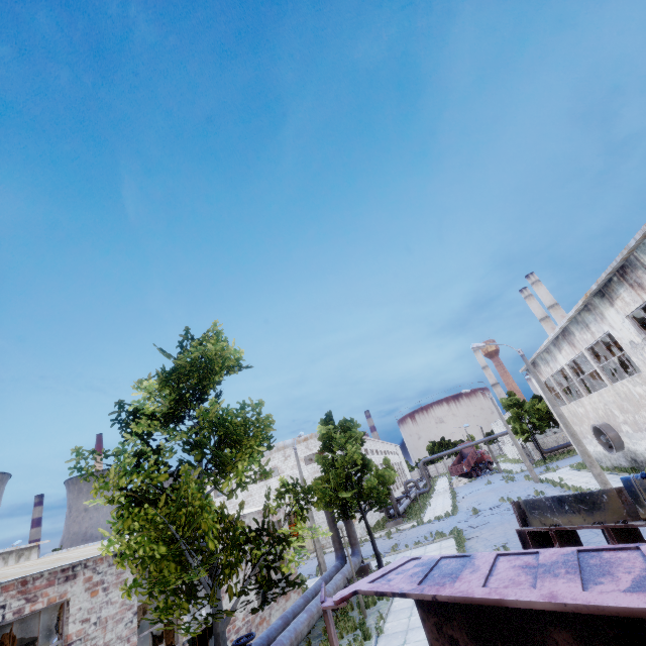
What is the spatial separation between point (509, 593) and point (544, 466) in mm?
47815

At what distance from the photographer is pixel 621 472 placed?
23359 millimetres

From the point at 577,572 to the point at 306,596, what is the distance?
47.2ft

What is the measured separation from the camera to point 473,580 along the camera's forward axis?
4074mm

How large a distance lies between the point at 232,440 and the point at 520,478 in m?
41.8

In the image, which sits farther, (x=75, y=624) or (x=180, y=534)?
(x=75, y=624)

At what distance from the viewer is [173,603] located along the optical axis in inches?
225

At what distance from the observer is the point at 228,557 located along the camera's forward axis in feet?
20.3

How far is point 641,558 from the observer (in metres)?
3.32

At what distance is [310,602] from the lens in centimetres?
1381

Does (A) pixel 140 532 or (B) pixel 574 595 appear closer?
(B) pixel 574 595

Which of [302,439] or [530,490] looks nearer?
[530,490]

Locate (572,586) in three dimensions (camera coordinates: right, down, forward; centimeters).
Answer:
(243, 257, 314)

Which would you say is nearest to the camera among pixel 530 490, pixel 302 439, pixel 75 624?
pixel 75 624

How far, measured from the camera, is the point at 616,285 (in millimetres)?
16297

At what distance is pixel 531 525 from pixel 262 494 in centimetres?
3547

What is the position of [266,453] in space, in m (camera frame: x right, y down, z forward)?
(-6.95, 16.23, 40.09)

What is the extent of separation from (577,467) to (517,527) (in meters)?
17.3

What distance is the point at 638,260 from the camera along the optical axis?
1438 centimetres

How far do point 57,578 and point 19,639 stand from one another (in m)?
3.30

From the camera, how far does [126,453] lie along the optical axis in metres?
7.43

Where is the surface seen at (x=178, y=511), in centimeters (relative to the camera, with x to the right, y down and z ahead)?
(-289, 376, 645)

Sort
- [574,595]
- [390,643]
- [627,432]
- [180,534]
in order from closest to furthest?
1. [574,595]
2. [180,534]
3. [390,643]
4. [627,432]
